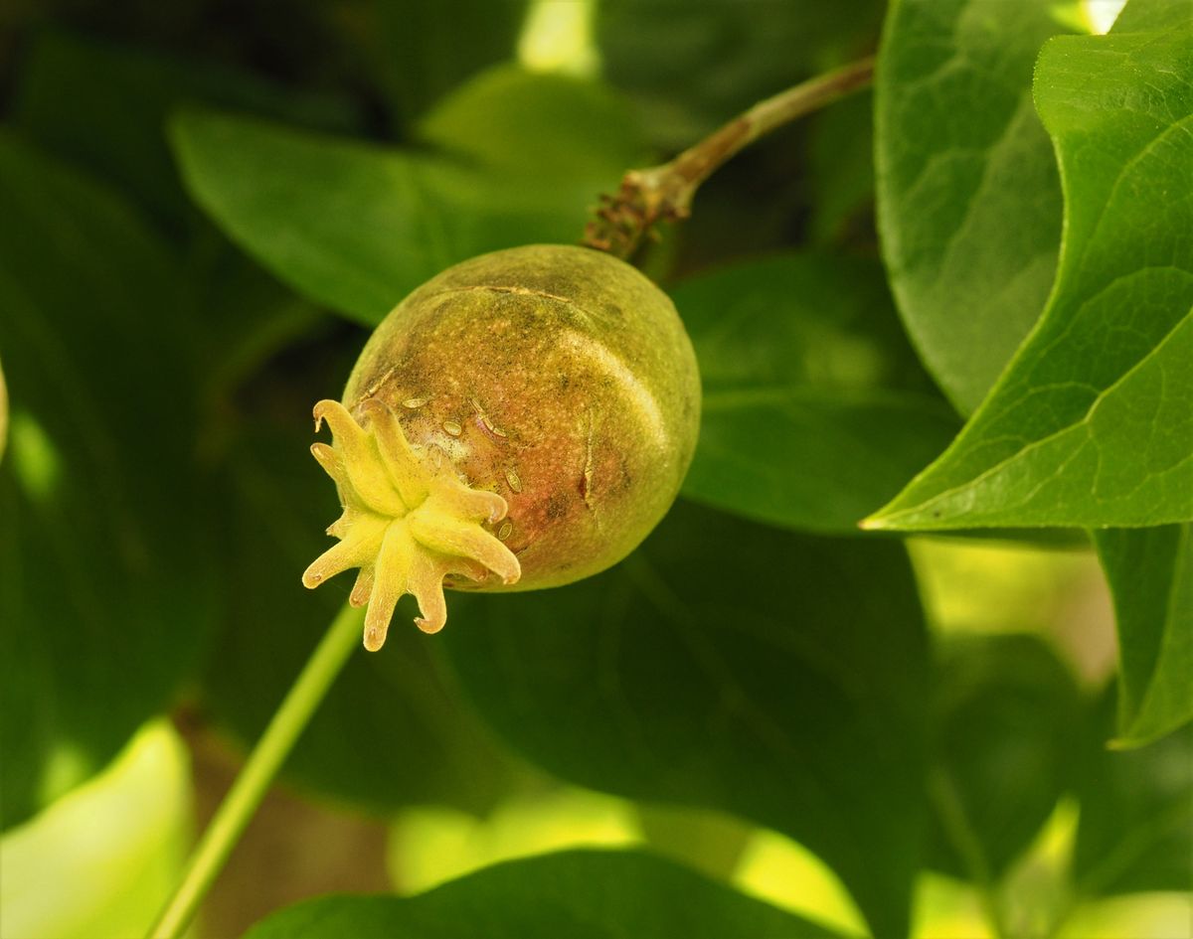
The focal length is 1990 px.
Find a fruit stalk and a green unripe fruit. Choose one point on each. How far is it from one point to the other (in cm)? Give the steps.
Fruit stalk: at (705, 159), depth ≈ 13.4 cm
Green unripe fruit: at (507, 431), depth ≈ 10.6 cm
Gap across the image ≈ 2.2 cm
Depth gap = 13.4 - 10.6 = 2.8 cm
Straight-line distance = sqrt(gap across the image^2 + depth gap^2) = sqrt(2.2^2 + 2.8^2) = 3.6 cm
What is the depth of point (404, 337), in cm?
11.0
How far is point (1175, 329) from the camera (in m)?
0.105
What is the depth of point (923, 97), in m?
0.133
